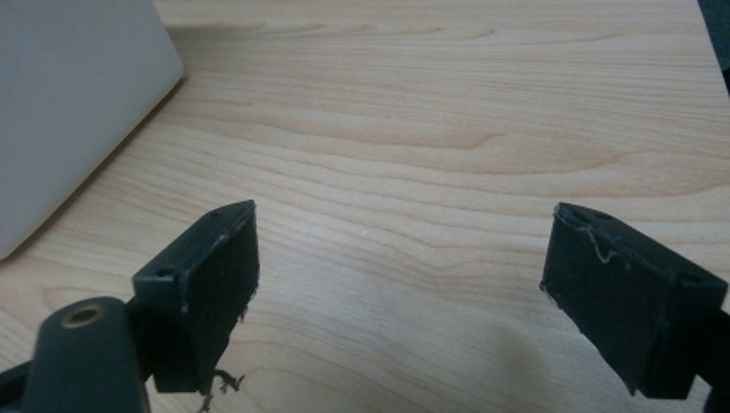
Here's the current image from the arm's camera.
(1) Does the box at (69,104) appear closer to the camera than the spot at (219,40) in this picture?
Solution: yep
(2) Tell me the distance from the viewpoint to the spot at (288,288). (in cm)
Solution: ~13.5 cm
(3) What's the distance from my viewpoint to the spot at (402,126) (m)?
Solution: ~0.183 m
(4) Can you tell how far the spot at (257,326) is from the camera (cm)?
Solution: ~12.8 cm
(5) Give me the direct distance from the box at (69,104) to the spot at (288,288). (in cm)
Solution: ~13.8 cm
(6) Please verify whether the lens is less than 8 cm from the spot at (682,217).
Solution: nope
